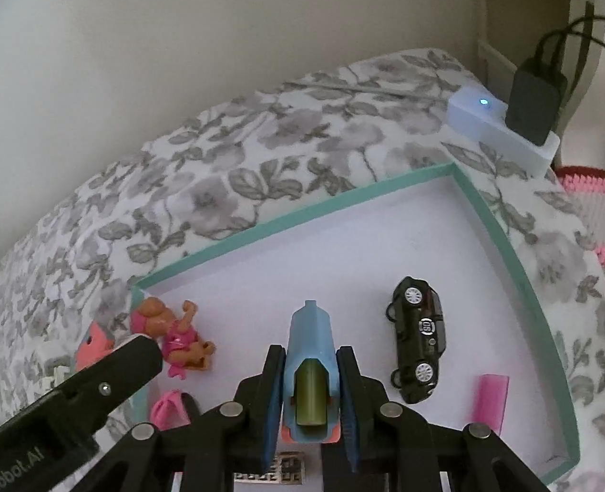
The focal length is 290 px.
In the actual world, point (168, 59) is how far from the black toy car seen at (419, 339)? Answer in cm. A rough figure will do. Reply in plain English.

The segment joining point (168, 59) and the black toy car seen at (419, 339) has a length of 48 cm.

camera to point (185, 40) distance pls
Answer in cm. A rough figure will do. Reply in plain English.

Point (185, 40) sits 33 cm from the camera.

What's the distance from my viewpoint to the black toy car seen at (419, 339)? Answer in cm. A rough figure will do. Reply in plain English.

The photo places the black toy car seen at (419, 339) at a depth of 15 cm.

